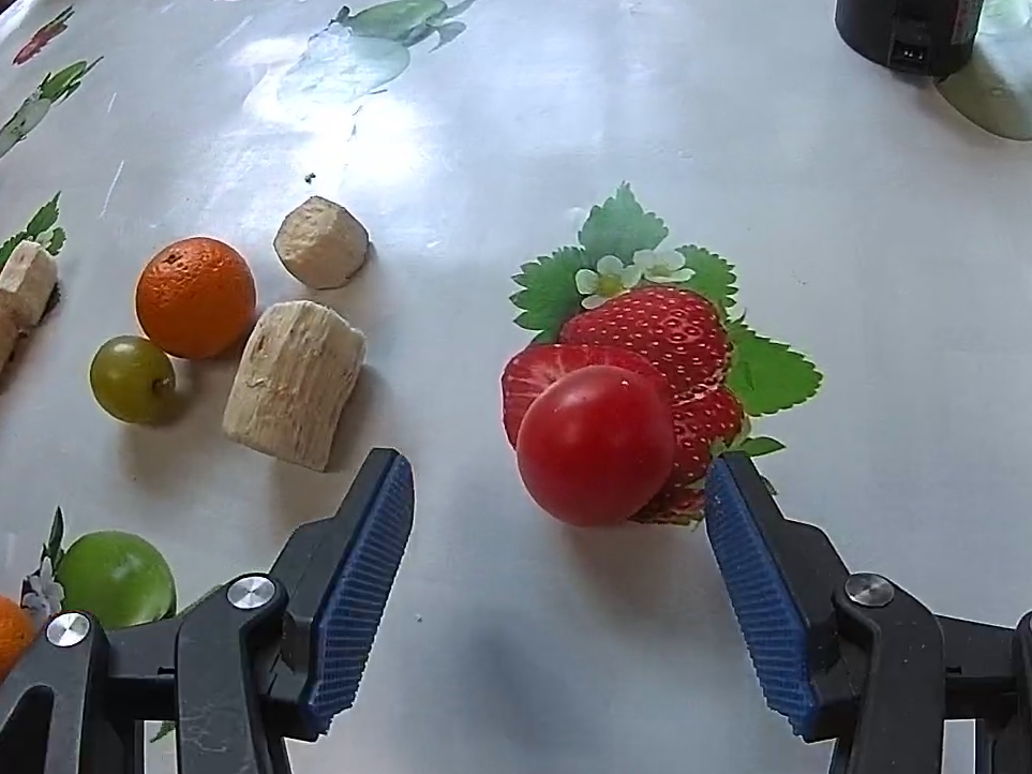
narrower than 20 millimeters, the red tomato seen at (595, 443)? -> no
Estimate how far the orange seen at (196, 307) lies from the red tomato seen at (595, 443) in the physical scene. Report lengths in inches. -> 4.5 inches
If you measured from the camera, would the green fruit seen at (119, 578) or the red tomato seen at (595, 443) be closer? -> the red tomato
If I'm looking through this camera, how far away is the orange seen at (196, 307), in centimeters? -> 15.9 centimeters
